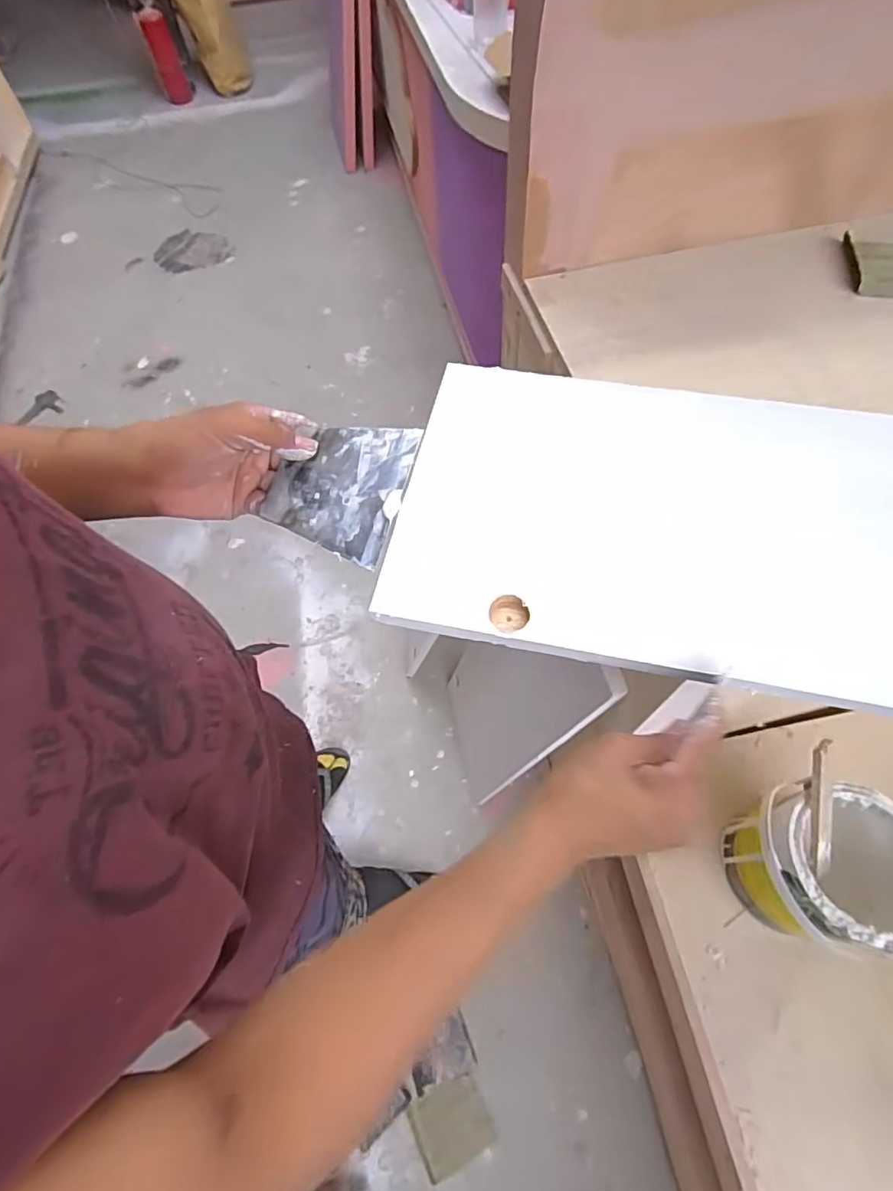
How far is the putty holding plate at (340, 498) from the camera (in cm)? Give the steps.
Edge pixels: (419, 428), (361, 567)
Real size ≈ 10.9 cm
Size in the image = √((419 - 361)² + (567 - 428)²) = 151 px
Focal length ≈ 560 px
Depth = focal length × real size / size in the image = 560 × 10.9 / 151 = 40.4 cm
